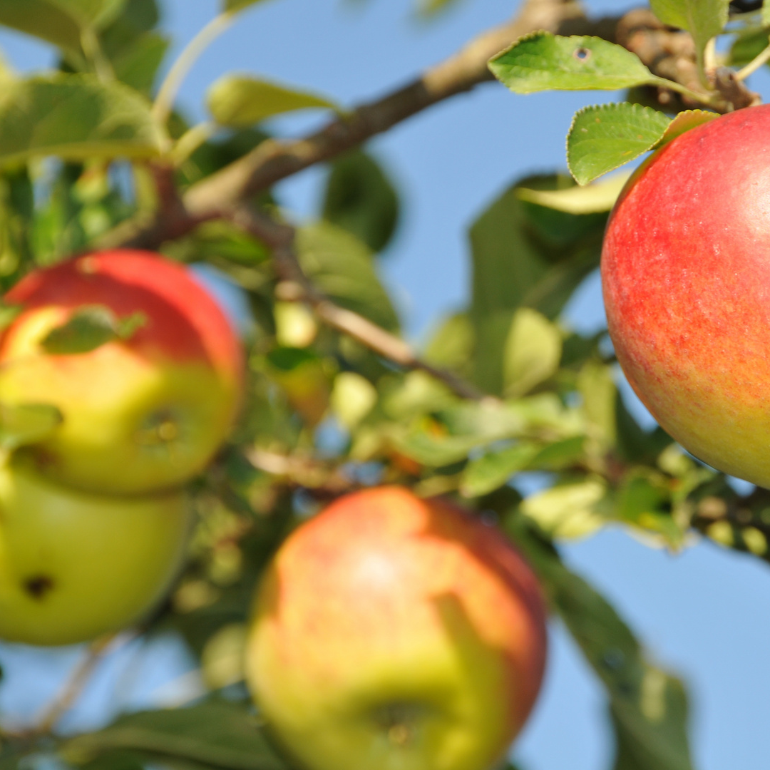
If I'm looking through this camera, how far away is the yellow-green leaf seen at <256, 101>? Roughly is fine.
about 46 centimetres
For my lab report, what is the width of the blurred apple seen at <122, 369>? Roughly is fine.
about 7 centimetres
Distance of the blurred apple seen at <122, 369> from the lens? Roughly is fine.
about 43 centimetres
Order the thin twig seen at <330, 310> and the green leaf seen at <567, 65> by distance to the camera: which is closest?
the green leaf
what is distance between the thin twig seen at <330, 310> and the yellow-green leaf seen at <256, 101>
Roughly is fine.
about 6 centimetres
